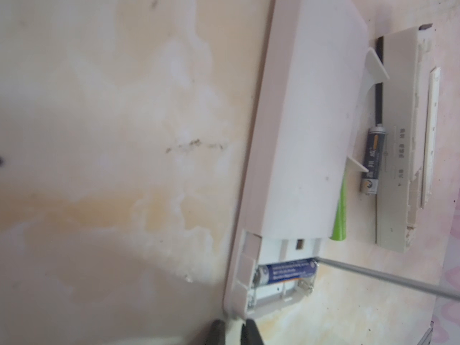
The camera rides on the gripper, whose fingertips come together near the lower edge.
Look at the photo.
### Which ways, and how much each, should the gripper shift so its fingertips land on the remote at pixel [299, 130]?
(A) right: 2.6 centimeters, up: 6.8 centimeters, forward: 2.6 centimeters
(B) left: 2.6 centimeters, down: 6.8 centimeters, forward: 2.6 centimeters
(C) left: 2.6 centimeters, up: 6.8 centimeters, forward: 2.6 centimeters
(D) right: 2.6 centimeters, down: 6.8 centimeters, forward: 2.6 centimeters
A

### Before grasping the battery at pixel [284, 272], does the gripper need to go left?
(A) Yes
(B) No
B

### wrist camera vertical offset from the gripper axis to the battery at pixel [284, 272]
up: 1.6 centimeters

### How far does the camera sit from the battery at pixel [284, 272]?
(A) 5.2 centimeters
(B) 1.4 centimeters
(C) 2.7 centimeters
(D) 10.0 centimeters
D

